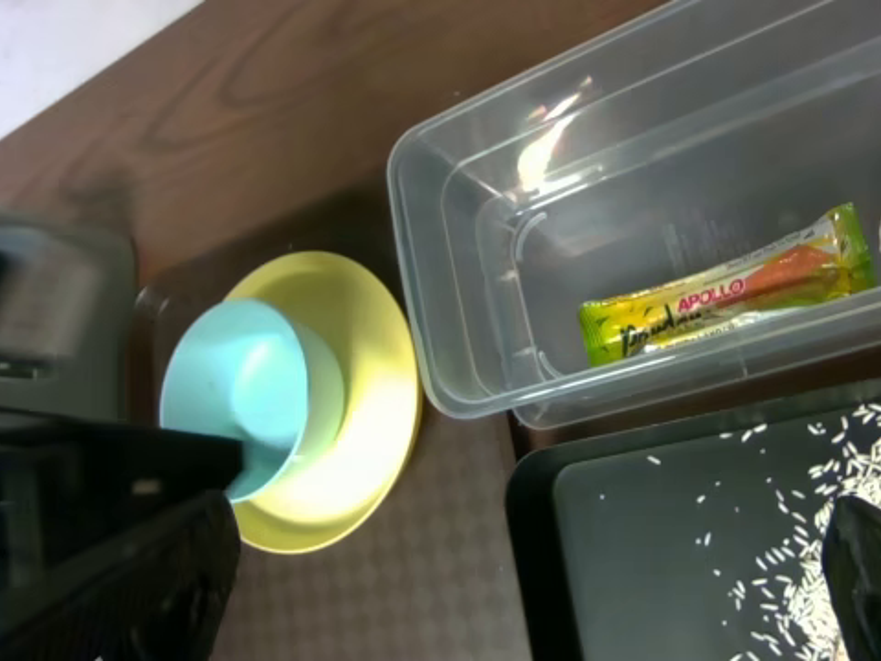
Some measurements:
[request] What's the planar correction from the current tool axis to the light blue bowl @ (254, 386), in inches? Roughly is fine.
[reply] left 7 / down 5
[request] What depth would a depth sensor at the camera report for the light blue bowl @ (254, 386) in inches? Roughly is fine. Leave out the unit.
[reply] 15
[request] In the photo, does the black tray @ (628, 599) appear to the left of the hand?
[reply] no
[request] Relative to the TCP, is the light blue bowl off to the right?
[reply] no
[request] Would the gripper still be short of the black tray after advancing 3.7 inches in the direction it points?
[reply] yes
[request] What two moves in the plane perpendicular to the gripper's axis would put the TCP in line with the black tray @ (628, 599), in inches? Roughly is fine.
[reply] right 2 / down 7
